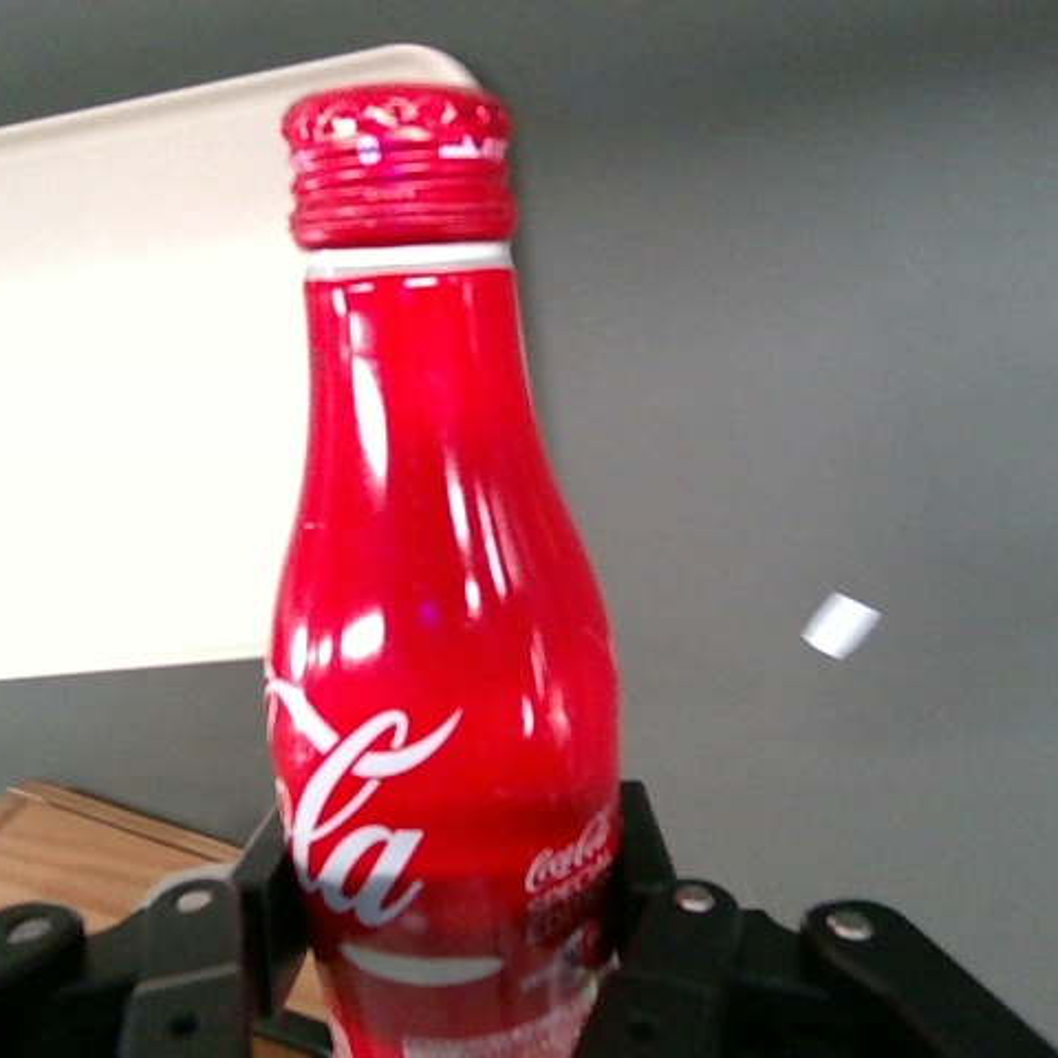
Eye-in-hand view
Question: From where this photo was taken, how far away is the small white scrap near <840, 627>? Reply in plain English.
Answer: That's 39.8 cm.

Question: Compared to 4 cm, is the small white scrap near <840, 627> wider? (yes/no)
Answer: No.

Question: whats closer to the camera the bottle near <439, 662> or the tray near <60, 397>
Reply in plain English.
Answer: Closer: the bottle

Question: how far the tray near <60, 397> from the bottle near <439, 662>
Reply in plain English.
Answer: Just about 40.6 cm.

